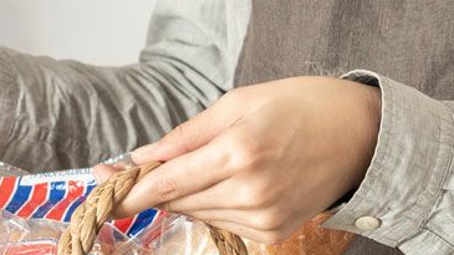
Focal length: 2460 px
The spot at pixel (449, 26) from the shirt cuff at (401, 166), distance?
I'd say 263 millimetres.

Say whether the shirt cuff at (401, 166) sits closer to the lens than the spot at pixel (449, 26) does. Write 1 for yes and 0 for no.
1

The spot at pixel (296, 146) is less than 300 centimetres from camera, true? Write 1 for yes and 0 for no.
1

